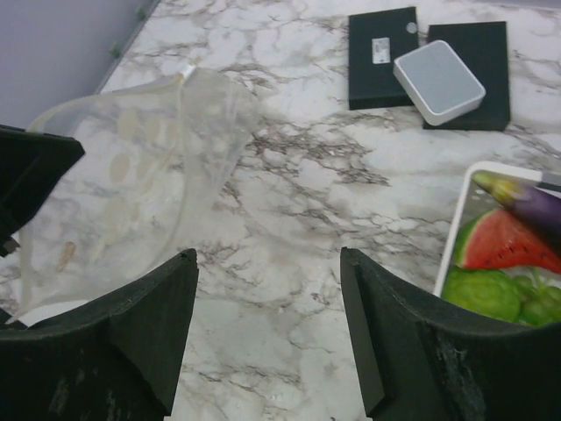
Is the eggplant at (x=536, y=208) positioned less than 47 centimetres from the arm's fingertips?
a: No b: Yes
b
